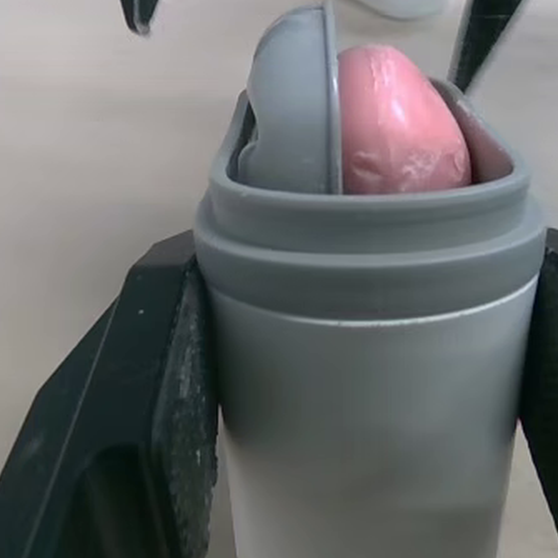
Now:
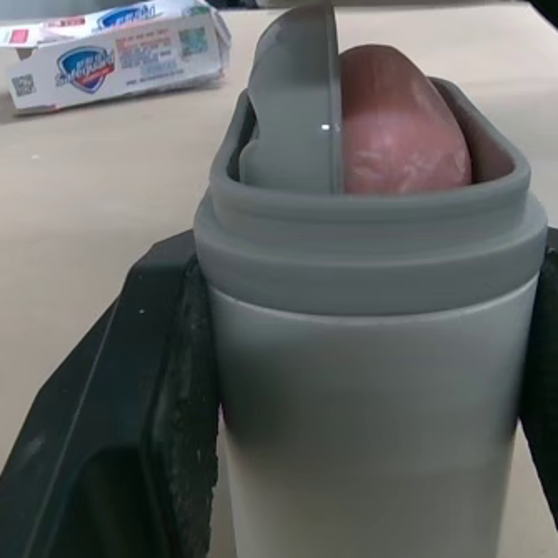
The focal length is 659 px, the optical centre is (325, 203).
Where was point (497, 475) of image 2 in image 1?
on the gripper
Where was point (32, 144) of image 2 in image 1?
out of view
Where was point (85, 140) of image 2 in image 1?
out of view
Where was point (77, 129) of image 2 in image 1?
out of view
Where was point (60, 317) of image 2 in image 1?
hidden
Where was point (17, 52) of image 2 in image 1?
out of view
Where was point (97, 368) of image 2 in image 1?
on the gripper
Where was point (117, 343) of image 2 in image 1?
on the gripper
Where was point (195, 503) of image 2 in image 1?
on the gripper
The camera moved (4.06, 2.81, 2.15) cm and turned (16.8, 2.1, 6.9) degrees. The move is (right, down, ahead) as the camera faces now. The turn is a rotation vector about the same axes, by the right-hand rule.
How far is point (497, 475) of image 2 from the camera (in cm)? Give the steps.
Same point in image 1: it moves with the camera, so can't triangulate
Depth by eye: about 8.1 cm
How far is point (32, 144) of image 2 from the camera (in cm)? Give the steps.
Same point in image 1: out of view, so can't triangulate
Depth by eye: about 31.2 cm
